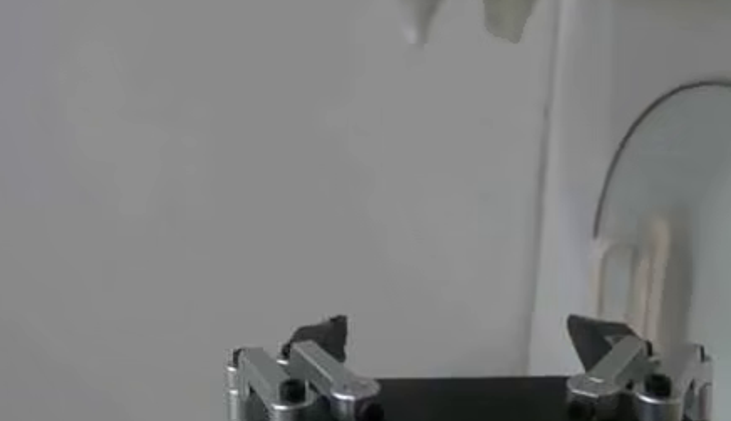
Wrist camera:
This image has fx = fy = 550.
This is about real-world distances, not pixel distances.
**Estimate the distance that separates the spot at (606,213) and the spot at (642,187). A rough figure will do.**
7 cm

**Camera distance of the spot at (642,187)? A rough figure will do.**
41 cm

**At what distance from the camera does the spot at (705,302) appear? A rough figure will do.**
33 cm

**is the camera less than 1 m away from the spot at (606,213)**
Yes

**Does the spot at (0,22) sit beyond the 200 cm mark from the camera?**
No

